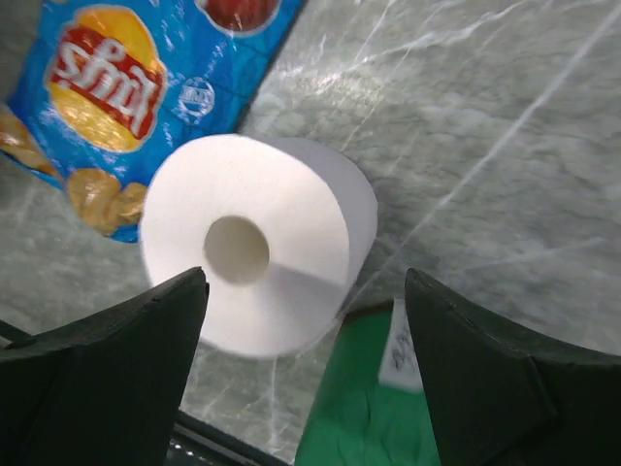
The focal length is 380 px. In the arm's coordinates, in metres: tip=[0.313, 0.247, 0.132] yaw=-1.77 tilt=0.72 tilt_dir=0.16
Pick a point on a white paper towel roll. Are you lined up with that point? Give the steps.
White paper towel roll: at (257, 243)
Where the gripper would land if lowered straight down: (322, 261)
Offset right in the image ~ -0.033 m
Offset up in the image ~ 0.006 m
Image right, in the arm's axes = (cos(yaw), sin(yaw)) = (cos(-1.77), sin(-1.77)) = (-0.198, -0.980)
Image up, in the arm's axes = (-sin(yaw), cos(yaw)) = (0.980, -0.198)
Move = offset right * image right + offset up * image up = -0.033 * (-0.198, -0.980) + 0.006 * (0.980, -0.198) = (0.012, 0.031) m
New position = tip + move = (0.313, 0.247) + (0.012, 0.031) = (0.325, 0.278) m
Distance to move = sqrt(0.012**2 + 0.031**2) = 0.033 m
Lined up (within 0.02 m)? 0.033 >= 0.02, so no
